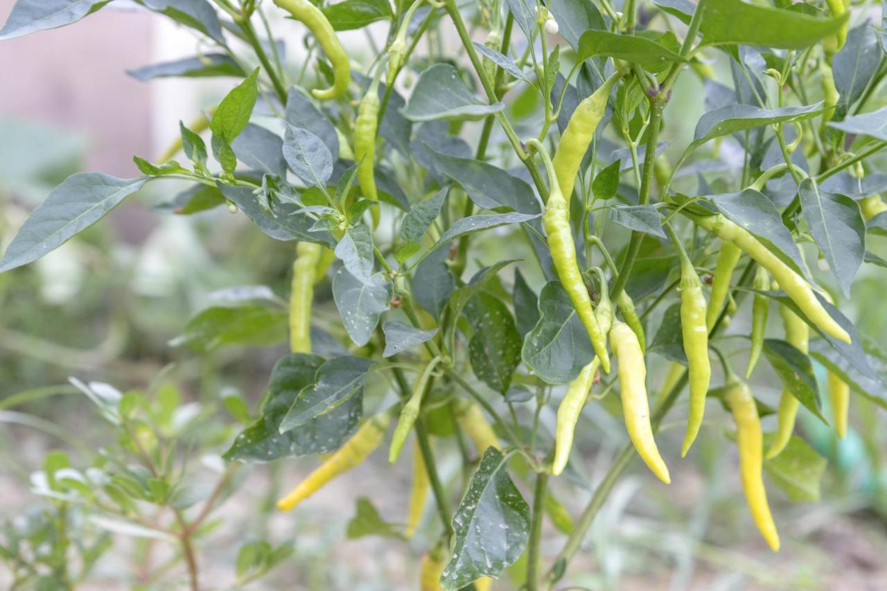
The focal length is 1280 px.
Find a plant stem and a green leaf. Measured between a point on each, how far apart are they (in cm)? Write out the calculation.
Plant stem: pixel (536, 531), depth ≈ 71.8 cm
Green leaf: pixel (278, 408), depth ≈ 68.0 cm
Offset across the image ≈ 15.7 cm
Depth offset = 71.8 − 68.0 = 3.8 cm
Distance = √(offset across the image² + depth offset²) = √(15.7² + 3.8²) = 16.2 cm
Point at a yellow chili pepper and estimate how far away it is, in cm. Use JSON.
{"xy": [569, 259], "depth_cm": 56.8}
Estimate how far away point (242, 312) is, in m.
0.79
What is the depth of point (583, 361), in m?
0.59
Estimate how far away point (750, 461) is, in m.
0.68
